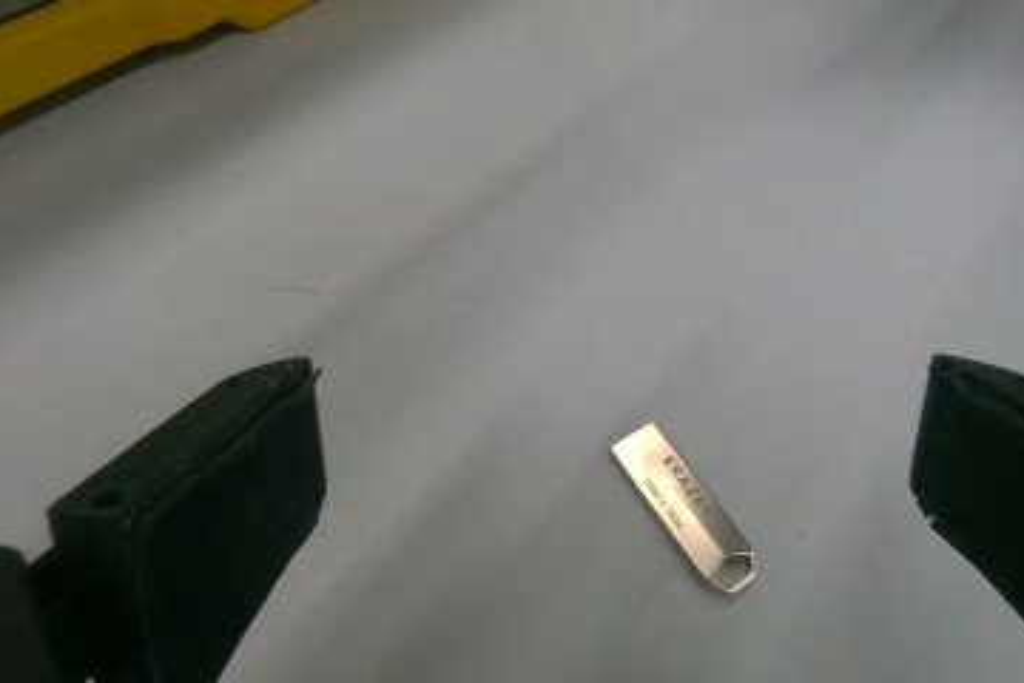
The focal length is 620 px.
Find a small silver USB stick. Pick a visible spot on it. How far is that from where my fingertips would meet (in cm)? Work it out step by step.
Where the fingertips would meet: at (608, 377), depth ≈ 11.2 cm
Small silver USB stick: at (681, 505), depth ≈ 13.0 cm
Ahead = object depth - fingertip depth = 13.0 - 11.2 = 1.8 cm
Right of the fingertips ≈ 1.7 cm
Down from the fingertips ≈ 2.8 cm
Total distance = sqrt(ahead^2 + right^2 + down^2) = sqrt(1.8^2 + 1.7^2 + 2.8^2) = 3.7 cm
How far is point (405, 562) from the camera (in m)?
0.12
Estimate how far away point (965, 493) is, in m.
0.07
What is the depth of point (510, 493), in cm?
13.1
